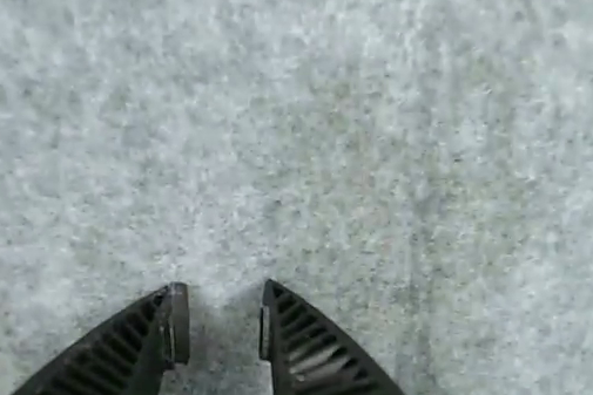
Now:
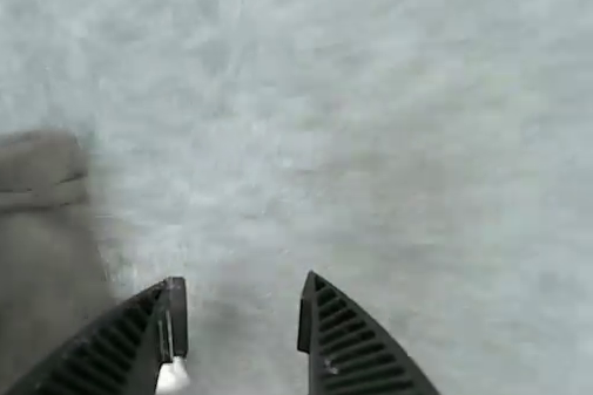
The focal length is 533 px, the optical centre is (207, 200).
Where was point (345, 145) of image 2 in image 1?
out of view
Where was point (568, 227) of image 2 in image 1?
out of view
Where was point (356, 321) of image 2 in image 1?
on the gripper
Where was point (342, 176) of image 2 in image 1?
out of view
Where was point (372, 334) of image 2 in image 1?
on the gripper
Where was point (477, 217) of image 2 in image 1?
out of view
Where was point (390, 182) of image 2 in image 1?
out of view
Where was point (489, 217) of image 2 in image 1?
out of view
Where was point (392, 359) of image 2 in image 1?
on the gripper
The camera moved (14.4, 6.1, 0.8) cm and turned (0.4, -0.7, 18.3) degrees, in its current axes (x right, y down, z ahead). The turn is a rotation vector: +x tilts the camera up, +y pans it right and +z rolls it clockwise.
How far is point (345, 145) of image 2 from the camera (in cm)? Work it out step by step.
In image 1: out of view, so can't triangulate
Estimated depth ~ 16.2 cm
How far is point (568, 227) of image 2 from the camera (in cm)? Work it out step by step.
In image 1: out of view, so can't triangulate
Estimated depth ~ 18.2 cm
